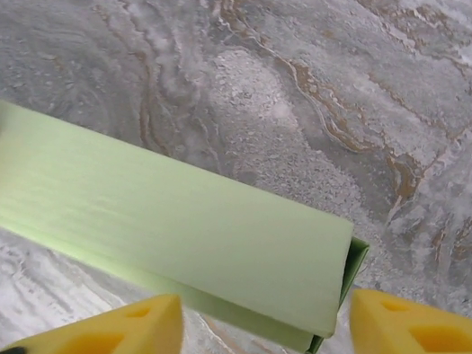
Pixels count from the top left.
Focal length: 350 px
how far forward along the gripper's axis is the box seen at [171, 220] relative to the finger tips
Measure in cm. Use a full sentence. In the gripper's forward direction, the gap from the tips to the box seen at [171, 220] measures 2.7 cm.
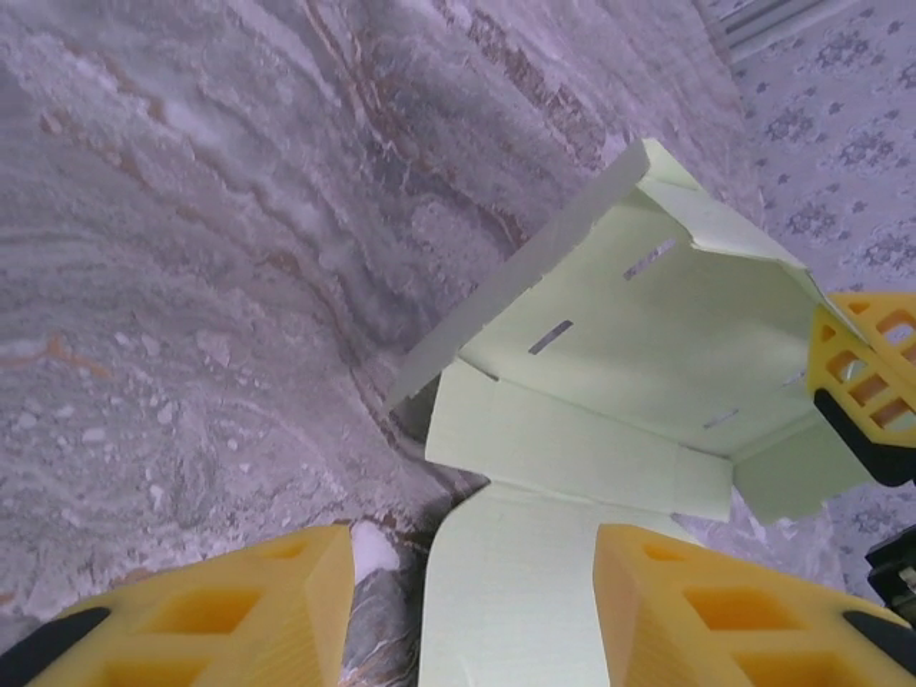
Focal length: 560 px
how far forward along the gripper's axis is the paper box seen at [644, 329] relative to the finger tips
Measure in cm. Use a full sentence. In the gripper's forward direction, the gap from the tips to the paper box seen at [644, 329] measures 12.2 cm.
